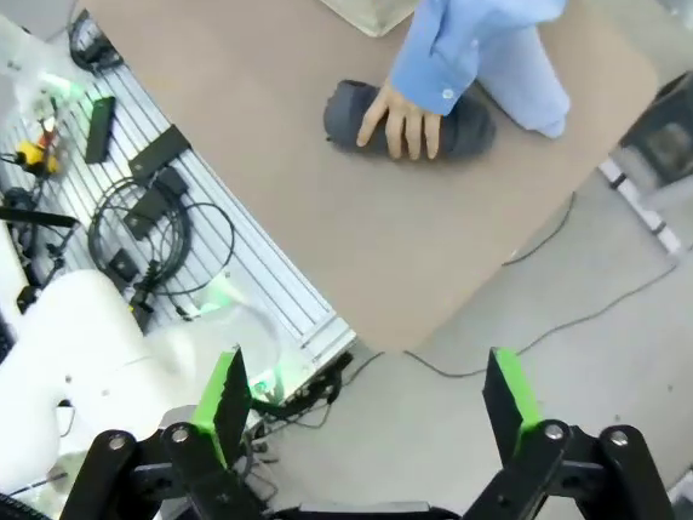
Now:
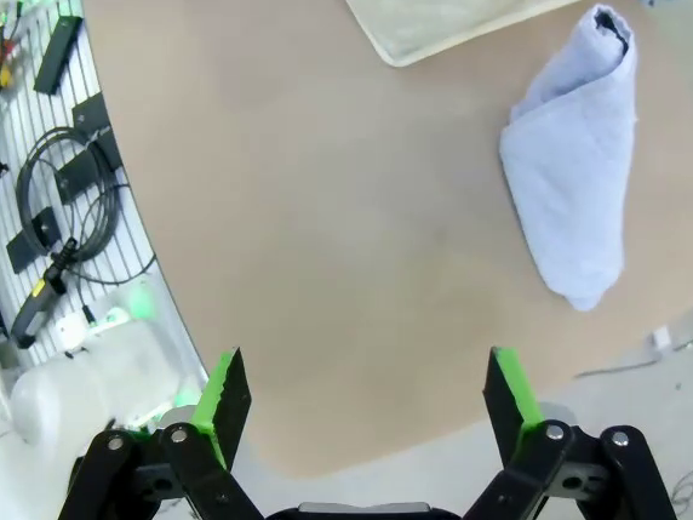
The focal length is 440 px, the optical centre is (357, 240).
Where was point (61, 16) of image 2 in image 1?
[93, 101]
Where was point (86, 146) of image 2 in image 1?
[149, 186]
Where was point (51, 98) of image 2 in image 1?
[103, 165]
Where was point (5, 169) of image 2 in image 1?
[77, 222]
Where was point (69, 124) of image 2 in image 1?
[126, 175]
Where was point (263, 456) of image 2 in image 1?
[371, 342]
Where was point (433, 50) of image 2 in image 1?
[397, 20]
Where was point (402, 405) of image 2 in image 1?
[464, 250]
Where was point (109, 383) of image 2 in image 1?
[224, 334]
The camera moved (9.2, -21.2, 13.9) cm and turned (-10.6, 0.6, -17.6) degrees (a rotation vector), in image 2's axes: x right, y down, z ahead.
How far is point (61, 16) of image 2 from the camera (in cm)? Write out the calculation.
Match in image 1: (93, 101)
Lens distortion: too large to triangulate
Depth by eye ≈ 59.9 cm
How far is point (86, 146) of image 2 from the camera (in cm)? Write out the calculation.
Match in image 1: (149, 186)
Lens distortion: too large to triangulate
Depth by eye ≈ 58.8 cm
